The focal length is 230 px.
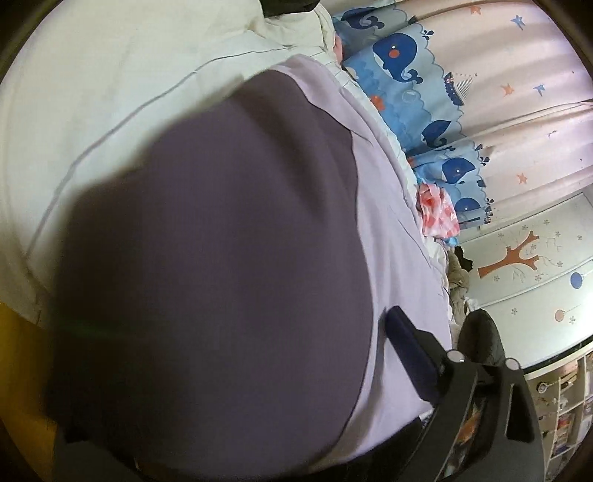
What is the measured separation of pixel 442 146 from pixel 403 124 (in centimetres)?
25.8

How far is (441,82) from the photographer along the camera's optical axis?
2.331 feet

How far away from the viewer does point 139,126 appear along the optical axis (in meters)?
0.11

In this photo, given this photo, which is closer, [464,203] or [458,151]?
[458,151]

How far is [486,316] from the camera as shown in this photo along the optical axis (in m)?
0.53

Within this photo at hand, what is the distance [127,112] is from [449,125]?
134.7 centimetres

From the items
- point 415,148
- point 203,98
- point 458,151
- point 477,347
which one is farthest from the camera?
point 415,148

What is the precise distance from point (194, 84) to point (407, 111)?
1107 millimetres

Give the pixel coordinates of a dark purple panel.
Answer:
(222, 259)

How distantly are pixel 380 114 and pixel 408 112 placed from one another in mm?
151

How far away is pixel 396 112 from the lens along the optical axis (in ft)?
2.96

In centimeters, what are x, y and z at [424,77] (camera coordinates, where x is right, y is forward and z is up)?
(59.7, 72.0, 79.7)

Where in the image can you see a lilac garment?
[389, 207]

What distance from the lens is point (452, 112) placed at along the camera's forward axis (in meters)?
0.82

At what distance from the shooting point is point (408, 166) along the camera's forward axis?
36.97 inches

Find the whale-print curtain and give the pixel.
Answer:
(400, 55)

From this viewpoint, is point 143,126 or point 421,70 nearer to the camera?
point 143,126

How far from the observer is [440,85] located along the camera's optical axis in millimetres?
722

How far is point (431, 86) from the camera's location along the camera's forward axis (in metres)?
0.74

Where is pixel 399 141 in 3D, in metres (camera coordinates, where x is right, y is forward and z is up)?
(0.544, 1.037, 0.565)
